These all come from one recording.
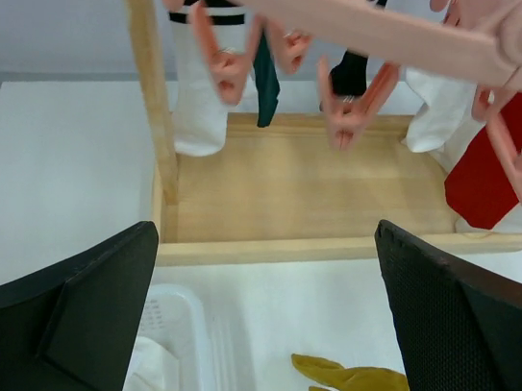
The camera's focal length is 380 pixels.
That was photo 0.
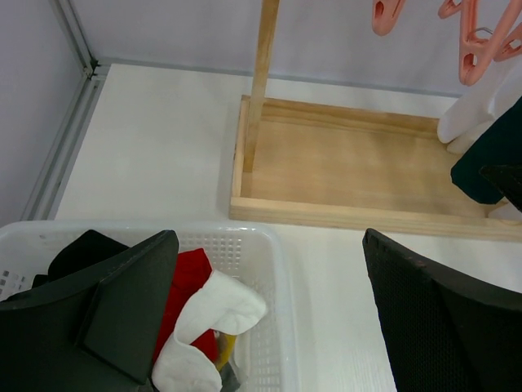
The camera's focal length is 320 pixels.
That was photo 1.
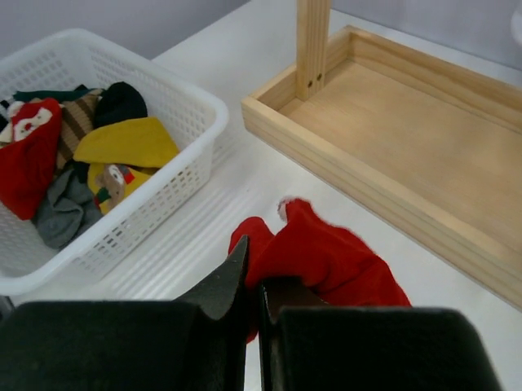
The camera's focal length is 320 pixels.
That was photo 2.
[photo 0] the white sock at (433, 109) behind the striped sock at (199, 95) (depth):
8.8 cm.
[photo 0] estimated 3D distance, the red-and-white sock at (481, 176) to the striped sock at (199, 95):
33.1 cm.
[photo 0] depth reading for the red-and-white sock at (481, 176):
41.8 cm.
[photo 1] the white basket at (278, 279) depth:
38.0 cm.
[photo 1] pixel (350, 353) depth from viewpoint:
44.3 cm.
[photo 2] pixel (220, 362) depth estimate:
5.4 cm.
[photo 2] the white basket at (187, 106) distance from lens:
37.6 cm.
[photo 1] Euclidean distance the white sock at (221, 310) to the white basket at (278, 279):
7.5 cm.
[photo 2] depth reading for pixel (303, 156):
39.7 cm.
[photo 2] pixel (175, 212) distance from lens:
39.2 cm.
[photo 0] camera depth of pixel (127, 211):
56.2 cm.
